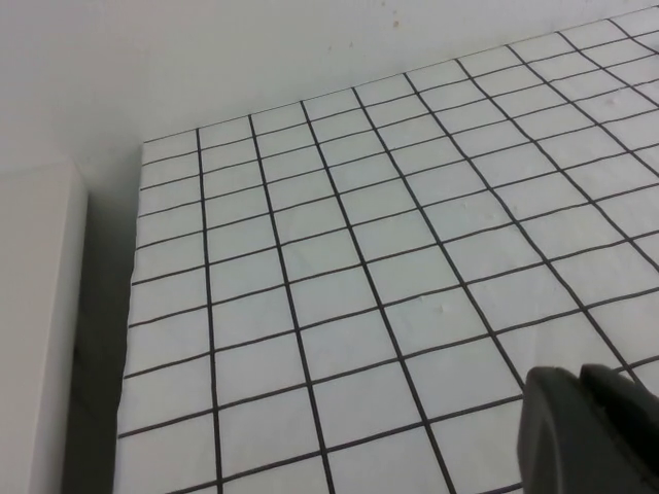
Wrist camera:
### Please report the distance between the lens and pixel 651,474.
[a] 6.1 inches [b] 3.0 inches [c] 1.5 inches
b

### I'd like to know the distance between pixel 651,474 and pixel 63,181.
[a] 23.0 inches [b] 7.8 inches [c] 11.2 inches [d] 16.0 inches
a

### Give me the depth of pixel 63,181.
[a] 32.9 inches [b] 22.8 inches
b

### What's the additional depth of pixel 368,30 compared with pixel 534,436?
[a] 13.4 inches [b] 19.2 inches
b

